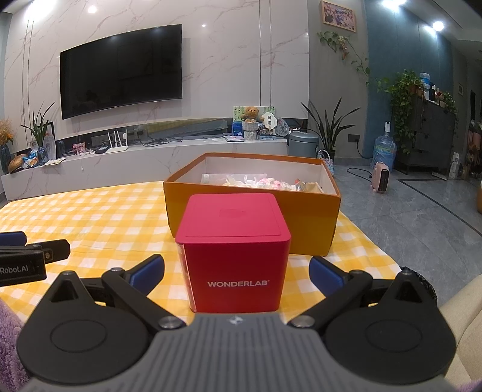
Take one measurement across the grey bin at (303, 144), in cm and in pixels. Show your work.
True size ≈ 23.4 cm
Opposite edges: (288, 143), (318, 145)
Size in pixels = √((318 - 288)² + (145 - 143)²) = 30 px
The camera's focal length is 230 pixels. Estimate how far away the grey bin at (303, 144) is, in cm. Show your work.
Depth = focal length · true size / size in pixels = 230 · 23.4 / 30 = 179.4 cm
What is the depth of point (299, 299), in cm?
28.2
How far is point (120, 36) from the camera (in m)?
1.348
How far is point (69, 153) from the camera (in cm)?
179.5
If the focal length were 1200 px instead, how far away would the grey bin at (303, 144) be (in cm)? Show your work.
Depth = focal length · true size / size in pixels = 1200 · 23.4 / 30 = 936.0 cm
